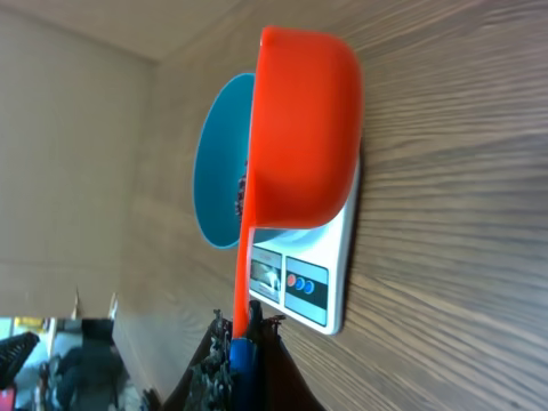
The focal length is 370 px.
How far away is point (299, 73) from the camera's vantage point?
0.095 m

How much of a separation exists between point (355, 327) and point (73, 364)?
13.251 feet

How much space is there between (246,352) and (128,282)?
0.992 meters

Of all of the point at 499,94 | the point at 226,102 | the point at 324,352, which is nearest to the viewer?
the point at 499,94

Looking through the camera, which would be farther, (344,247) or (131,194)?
(131,194)

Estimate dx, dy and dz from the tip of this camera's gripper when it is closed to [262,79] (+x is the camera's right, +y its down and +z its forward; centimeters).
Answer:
(0.3, -6.6, -0.2)

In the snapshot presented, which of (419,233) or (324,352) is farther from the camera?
(324,352)

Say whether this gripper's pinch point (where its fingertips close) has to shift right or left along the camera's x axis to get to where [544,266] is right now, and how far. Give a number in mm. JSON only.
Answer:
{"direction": "right", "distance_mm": 165}

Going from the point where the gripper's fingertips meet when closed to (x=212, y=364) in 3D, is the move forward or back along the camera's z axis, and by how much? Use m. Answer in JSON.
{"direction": "back", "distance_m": 0.027}

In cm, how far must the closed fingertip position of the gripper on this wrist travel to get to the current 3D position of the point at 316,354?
30.1

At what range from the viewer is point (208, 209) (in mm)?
406

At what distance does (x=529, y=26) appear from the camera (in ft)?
0.826

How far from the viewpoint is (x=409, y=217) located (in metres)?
0.306

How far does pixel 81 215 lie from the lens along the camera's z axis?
3.271ft

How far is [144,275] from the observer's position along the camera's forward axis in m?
0.862

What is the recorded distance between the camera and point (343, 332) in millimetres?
346

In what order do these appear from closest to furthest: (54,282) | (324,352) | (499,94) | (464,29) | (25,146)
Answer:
(499,94), (464,29), (324,352), (25,146), (54,282)

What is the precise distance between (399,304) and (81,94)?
96.7 cm

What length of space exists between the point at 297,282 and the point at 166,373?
444 millimetres

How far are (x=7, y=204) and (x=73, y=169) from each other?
7.05 inches

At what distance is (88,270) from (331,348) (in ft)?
2.929

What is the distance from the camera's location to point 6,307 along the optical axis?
92.1 centimetres

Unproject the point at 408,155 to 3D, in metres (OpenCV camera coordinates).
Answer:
(0.111, -0.041, 0.315)

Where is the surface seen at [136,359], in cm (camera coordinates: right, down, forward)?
(-31.9, 35.6, 84.0)

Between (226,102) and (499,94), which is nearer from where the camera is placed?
(499,94)

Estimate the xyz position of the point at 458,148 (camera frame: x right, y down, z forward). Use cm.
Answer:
(13.5, -4.2, 28.0)

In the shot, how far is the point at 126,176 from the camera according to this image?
3.453ft
